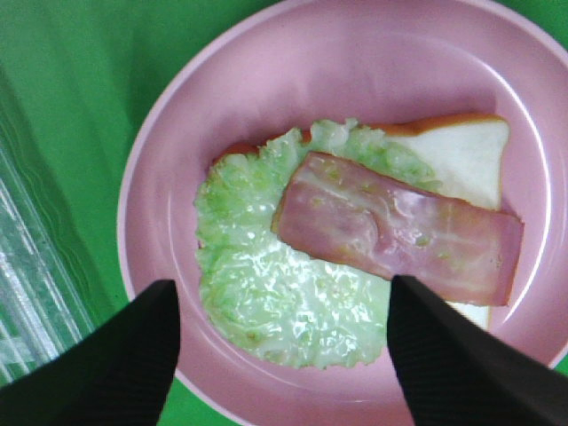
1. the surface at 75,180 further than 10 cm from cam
yes
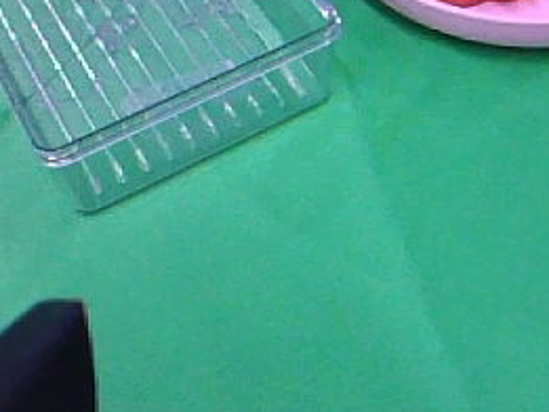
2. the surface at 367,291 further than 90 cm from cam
no
